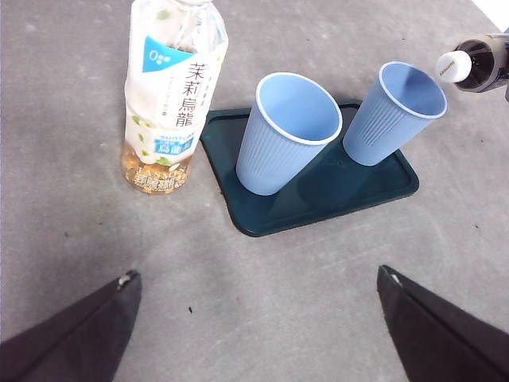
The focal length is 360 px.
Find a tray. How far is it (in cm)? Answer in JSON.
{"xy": [335, 186], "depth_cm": 42.6}
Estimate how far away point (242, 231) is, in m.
0.36
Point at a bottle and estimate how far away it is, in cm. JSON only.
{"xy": [177, 37], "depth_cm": 23.0}
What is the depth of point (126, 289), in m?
0.11
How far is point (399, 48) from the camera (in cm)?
65.1
